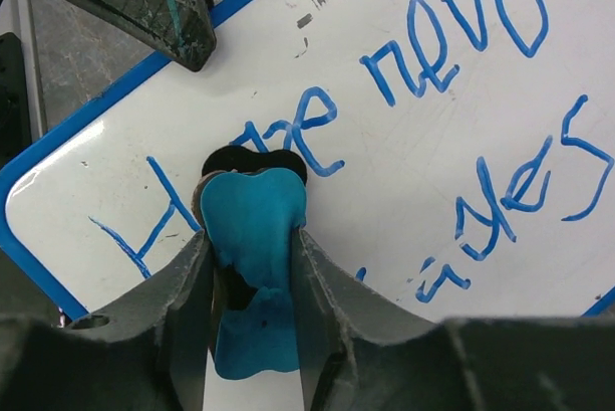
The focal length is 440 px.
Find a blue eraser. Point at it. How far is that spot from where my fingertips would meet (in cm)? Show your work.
Where the fingertips would meet: pixel (253, 239), depth ≈ 15.0 cm
Blue eraser: pixel (252, 203), depth ≈ 13.2 cm
Ahead = object depth − fingertip depth = 13.2 − 15.0 = -1.8 cm
Right of the fingertips ≈ 0.0 cm
Down from the fingertips ≈ -1.3 cm
Distance = √(ahead² + right² + down²) = √((-1.8)² + 0.0² + (-1.3)²) = 2.2 cm
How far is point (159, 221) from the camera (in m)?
0.152
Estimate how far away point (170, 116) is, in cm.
14.7
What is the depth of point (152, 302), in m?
0.084
